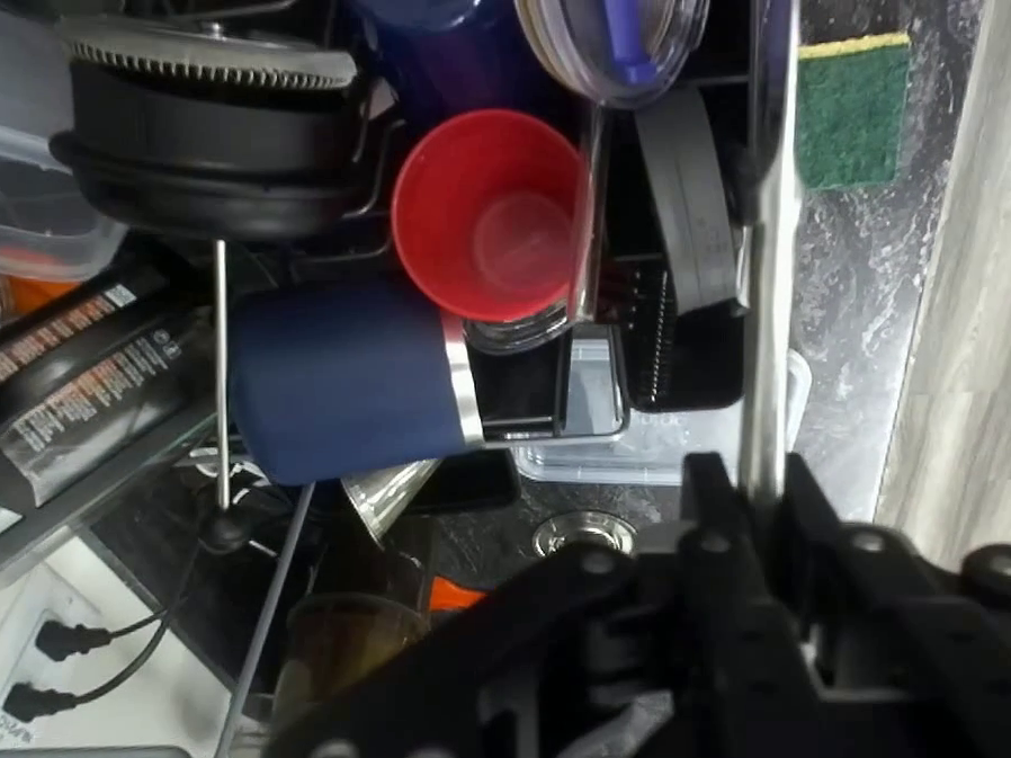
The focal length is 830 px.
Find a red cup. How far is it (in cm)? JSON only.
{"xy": [484, 198], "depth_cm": 38.2}
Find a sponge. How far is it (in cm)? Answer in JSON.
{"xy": [855, 69], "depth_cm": 43.1}
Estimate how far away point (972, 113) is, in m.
1.369
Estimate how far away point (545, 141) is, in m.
0.324
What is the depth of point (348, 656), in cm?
62.1
